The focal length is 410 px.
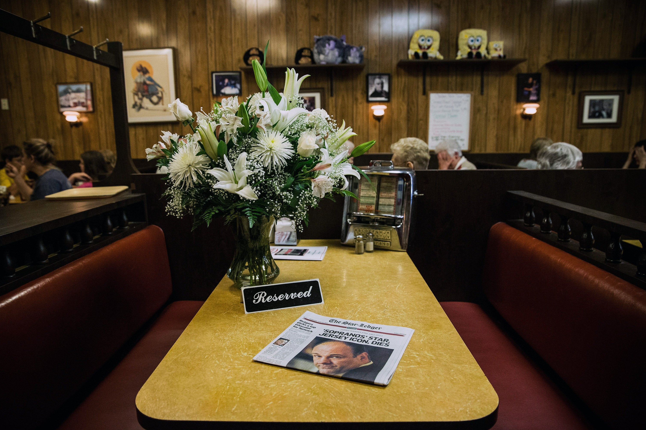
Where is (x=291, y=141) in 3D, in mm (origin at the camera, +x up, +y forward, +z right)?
(208, 1146, -88)

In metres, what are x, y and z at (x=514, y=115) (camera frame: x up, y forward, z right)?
(1.26, 5.12, 2.41)

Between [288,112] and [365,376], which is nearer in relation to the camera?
[365,376]

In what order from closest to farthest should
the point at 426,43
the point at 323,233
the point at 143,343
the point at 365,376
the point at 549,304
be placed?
the point at 365,376, the point at 549,304, the point at 143,343, the point at 323,233, the point at 426,43

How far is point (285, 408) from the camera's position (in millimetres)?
714

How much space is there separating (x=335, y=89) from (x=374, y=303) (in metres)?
4.35

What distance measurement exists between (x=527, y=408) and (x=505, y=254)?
27.5 inches

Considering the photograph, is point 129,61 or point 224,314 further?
point 129,61

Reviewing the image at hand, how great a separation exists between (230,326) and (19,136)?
19.2 ft

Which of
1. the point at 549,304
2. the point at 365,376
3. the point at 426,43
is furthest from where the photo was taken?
the point at 426,43

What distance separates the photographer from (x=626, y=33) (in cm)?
496

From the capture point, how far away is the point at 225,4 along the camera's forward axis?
5.02 meters

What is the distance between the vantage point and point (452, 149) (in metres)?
3.91

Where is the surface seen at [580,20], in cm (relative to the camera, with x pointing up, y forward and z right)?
(238, 495, 314)

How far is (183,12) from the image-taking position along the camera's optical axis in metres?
5.04

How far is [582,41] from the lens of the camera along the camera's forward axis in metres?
4.99

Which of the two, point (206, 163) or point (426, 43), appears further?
point (426, 43)

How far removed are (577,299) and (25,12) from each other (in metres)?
6.75

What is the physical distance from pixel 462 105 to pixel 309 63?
1977 mm

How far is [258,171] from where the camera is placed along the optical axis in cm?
106

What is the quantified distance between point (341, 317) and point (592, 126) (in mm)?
5445

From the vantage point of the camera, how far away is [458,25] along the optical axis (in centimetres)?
496

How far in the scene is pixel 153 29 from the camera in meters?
5.09
